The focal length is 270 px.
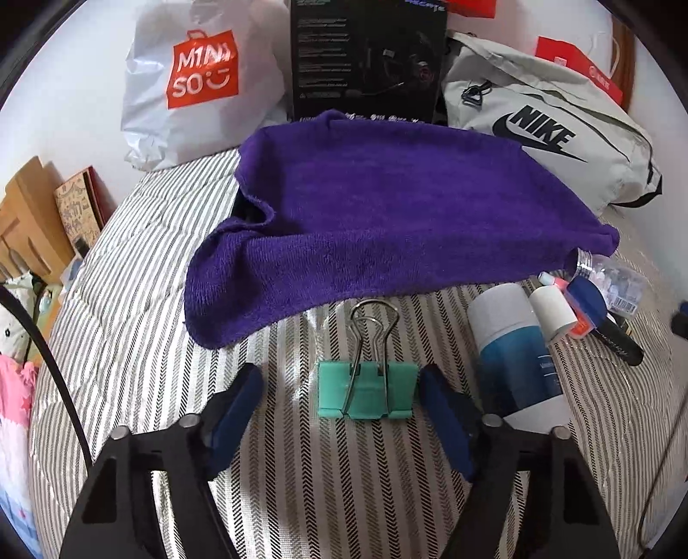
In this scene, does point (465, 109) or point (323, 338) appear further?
point (465, 109)

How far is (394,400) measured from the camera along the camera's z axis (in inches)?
4.13

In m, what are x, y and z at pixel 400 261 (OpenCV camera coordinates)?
(0.031, -0.019, 0.133)

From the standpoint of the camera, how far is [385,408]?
0.104 meters

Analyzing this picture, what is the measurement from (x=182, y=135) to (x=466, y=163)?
344 mm

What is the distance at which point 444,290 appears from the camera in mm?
152

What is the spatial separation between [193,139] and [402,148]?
254 millimetres

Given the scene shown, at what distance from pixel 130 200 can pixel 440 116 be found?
1.574 feet

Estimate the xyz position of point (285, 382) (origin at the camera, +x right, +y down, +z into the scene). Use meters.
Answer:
(-0.026, 0.040, 0.118)

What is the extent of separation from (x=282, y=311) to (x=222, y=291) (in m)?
0.037

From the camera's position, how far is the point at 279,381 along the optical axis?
119 mm

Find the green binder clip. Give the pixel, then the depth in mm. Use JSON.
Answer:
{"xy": [368, 394], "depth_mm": 105}

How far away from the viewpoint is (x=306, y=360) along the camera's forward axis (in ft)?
0.412

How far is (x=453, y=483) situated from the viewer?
87mm

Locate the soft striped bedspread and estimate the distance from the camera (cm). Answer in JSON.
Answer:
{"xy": [344, 494], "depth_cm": 8.8}

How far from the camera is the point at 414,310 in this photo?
0.469ft

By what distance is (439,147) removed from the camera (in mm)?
266

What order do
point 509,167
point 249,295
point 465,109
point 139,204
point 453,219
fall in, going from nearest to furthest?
point 249,295, point 453,219, point 139,204, point 509,167, point 465,109

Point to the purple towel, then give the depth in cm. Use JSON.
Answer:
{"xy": [387, 214], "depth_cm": 18.7}

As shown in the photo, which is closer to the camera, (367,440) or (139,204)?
(367,440)
